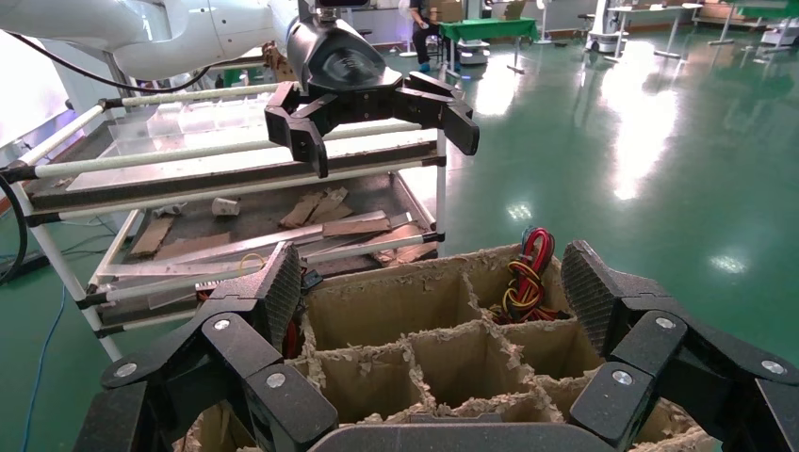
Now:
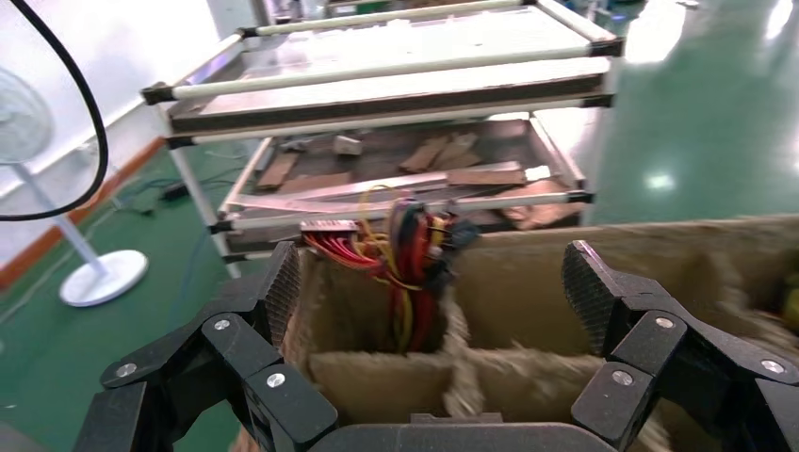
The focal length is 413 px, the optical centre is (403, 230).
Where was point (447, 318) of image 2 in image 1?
[304, 335]
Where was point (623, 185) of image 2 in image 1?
[478, 221]
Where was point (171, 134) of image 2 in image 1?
[33, 211]
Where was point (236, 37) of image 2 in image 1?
[98, 108]
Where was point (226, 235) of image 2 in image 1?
[98, 309]
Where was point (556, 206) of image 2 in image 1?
[416, 247]
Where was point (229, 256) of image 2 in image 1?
[102, 330]
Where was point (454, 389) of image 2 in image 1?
[308, 377]
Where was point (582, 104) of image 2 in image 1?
[423, 164]
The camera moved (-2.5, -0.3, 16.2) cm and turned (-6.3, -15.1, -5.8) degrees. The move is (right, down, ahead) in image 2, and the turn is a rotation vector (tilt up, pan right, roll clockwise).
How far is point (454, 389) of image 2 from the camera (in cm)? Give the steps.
Same point in image 1: (308, 377)
Lens distortion: small
Corrected for the turn = (308, 377) rotated by (6.3, 15.1, 5.8) degrees = (408, 320)
Shift in y = 320 - 389 = -69 px
Pixels from centre = 320 - 230 = 90 px
Depth = (focal length * move down - pixels from centre * move ahead) / shift = (413 * (-0.3) - 90 * 16.2) / (-69) = (-123.9 - 1458) / (-69) = -1581.9 / (-69) = 22.9 cm
